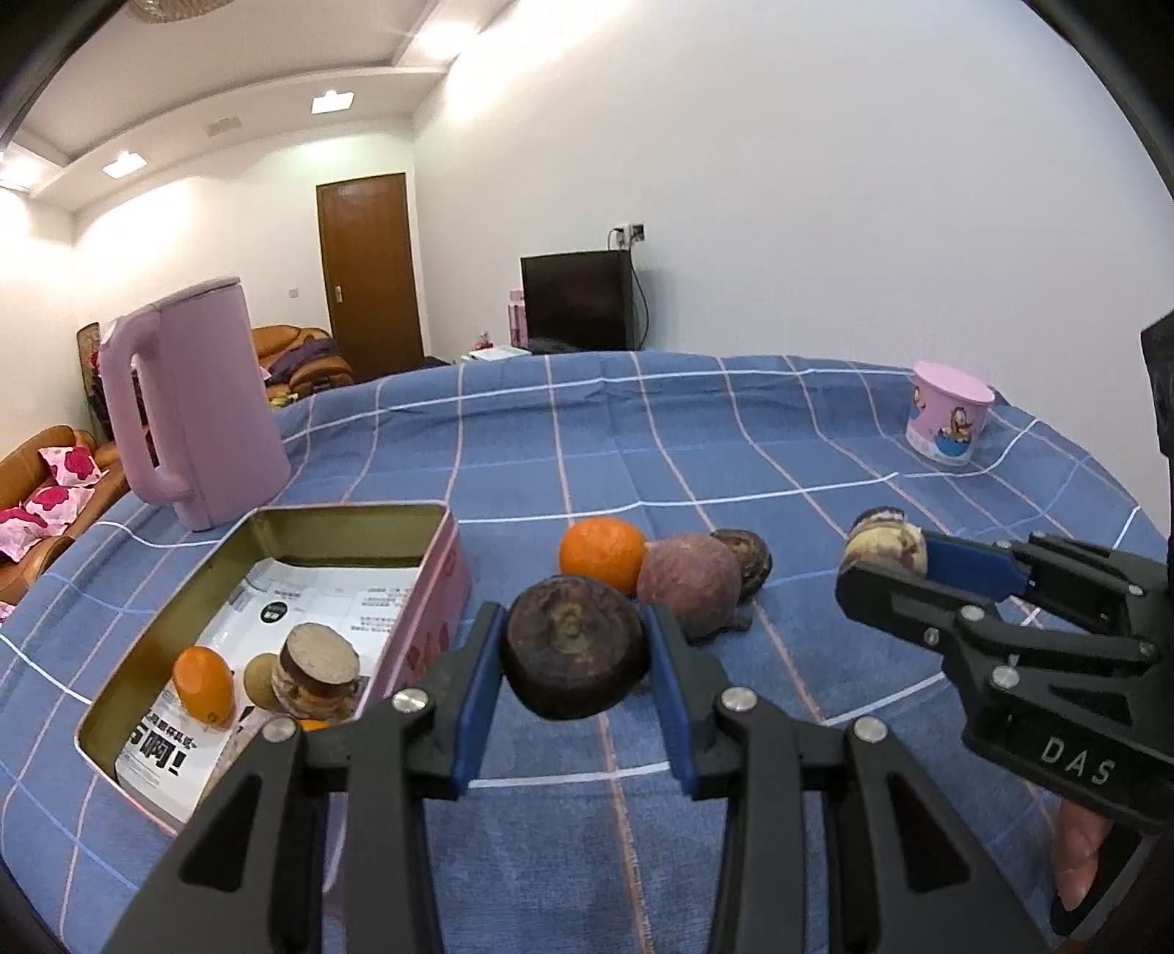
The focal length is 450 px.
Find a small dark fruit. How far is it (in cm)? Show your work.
Location: (577, 643)
Edges: (508, 681), (636, 610)
Size in pixels = √((636 − 508)² + (681 − 610)²) = 146 px
Real size ≈ 3.6 cm
Depth = focal length × real size / size in pixels = 450 × 3.6 / 146 = 11.1 cm
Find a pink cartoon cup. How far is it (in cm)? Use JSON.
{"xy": [947, 415], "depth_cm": 32.6}
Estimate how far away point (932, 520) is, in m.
0.26
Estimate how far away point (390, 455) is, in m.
0.40
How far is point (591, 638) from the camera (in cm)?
10.6
